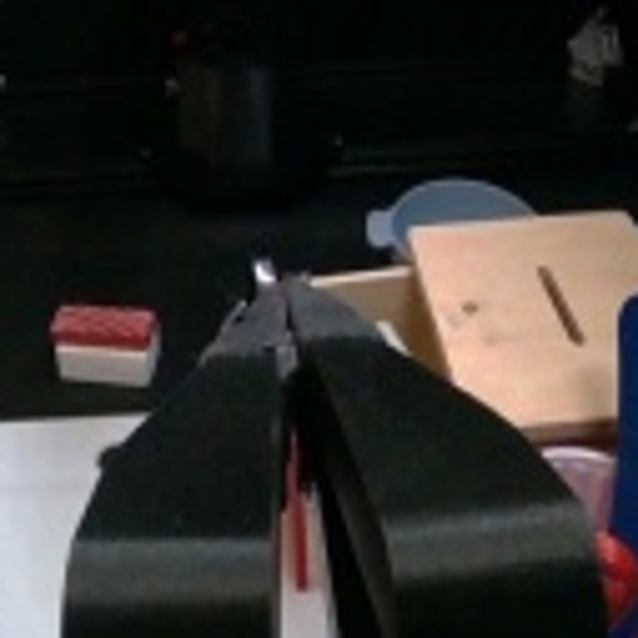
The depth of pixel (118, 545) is 7.4 centimeters.
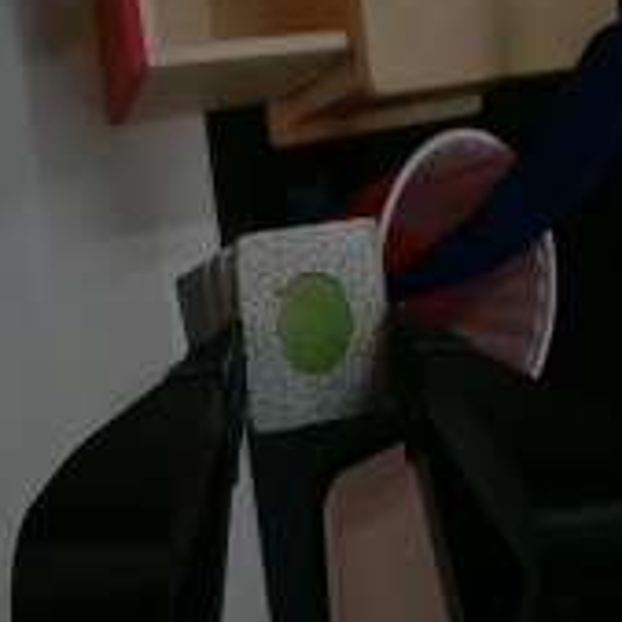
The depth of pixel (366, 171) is 34.4 centimeters.
